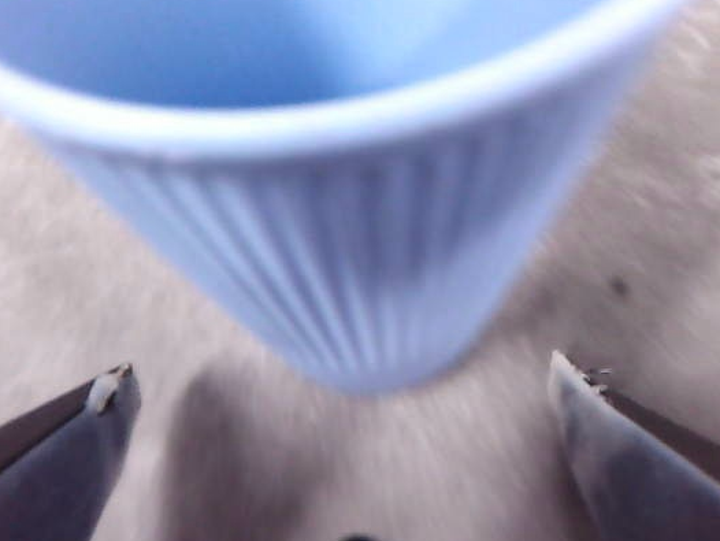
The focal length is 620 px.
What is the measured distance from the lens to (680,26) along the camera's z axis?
18.7cm

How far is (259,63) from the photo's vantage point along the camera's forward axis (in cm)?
12.9

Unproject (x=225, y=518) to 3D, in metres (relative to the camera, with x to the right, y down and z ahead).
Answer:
(-0.029, 0.053, 0.132)

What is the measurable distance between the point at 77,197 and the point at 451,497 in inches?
5.04

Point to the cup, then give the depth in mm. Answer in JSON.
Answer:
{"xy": [338, 195], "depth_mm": 47}

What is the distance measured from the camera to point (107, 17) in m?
0.089

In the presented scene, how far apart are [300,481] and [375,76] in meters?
0.089

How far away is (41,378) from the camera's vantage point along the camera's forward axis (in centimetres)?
15.0

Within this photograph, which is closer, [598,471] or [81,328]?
[598,471]

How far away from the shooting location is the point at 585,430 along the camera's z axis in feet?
0.393

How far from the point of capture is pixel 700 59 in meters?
0.180

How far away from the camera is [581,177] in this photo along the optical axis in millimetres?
164

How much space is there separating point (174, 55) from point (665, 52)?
145 mm

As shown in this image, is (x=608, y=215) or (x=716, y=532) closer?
(x=716, y=532)

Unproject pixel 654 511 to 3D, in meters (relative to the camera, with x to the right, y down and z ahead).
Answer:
(0.047, 0.039, 0.101)

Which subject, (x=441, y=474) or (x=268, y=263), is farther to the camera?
(x=441, y=474)

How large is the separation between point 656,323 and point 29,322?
153 mm

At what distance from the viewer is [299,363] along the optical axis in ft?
0.424
